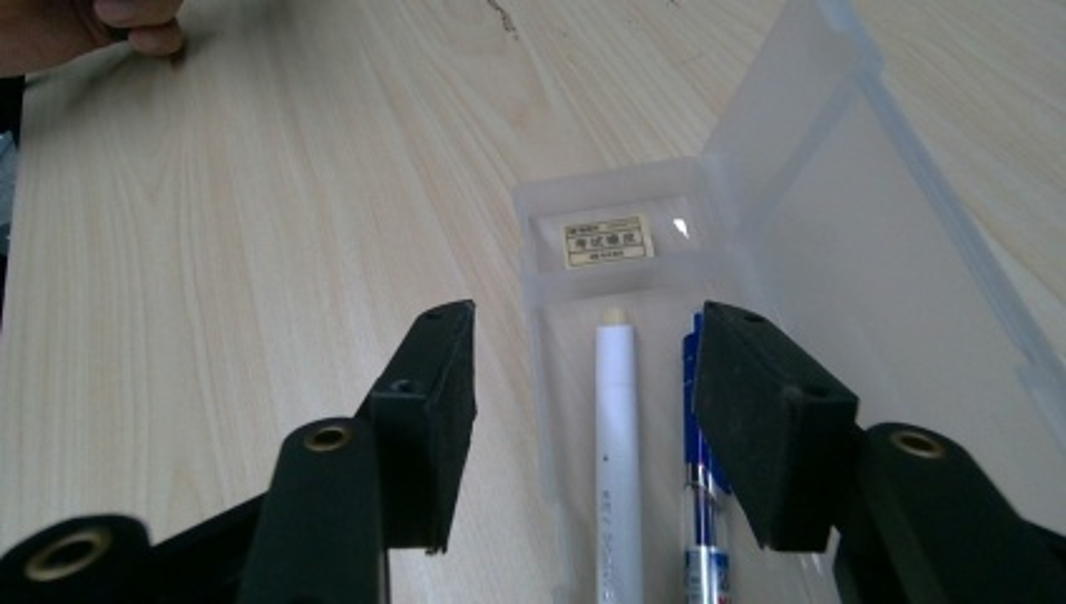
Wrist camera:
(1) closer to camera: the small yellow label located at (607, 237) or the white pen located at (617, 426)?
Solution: The white pen is closer to the camera.
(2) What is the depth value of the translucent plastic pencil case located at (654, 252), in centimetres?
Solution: I'd say 21 cm.
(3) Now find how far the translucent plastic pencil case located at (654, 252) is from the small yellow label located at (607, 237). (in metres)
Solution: It comes to 0.02 m.
